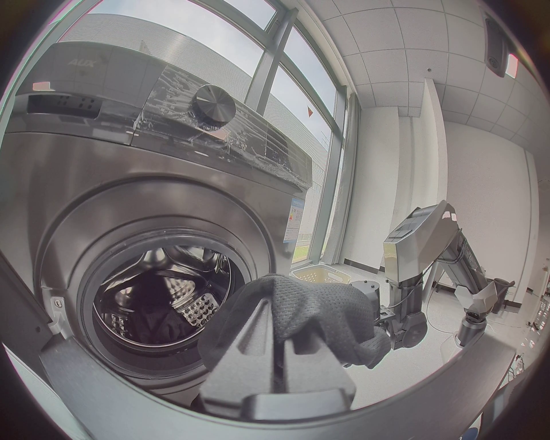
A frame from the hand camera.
Q: What distance is the surface at (x=314, y=92) from the camera at? [feet] No need to be exact.
A: 4 feet or so.
Q: How far is the surface at (x=304, y=127) beyond the surface at (x=166, y=318) as seen from the camera? [feet] No need to be exact.
A: That's about 4 feet.
Q: how far past the surface at (x=259, y=151) is the surface at (x=337, y=201), depth-wise
[feet] No need to be exact.
A: The surface at (x=337, y=201) sits 6 feet further back.
Q: What's the depth to the surface at (x=323, y=202)? [feet] No need to be exact.
A: 7 feet, roughly.
Q: Find the depth of the surface at (x=322, y=221). [feet] No need to be exact.
A: Estimated at 7 feet.
